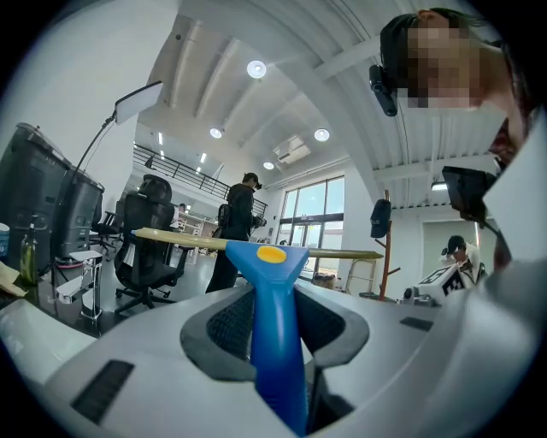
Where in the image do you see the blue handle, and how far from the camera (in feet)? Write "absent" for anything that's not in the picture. column 274, row 307, 0.3 ft
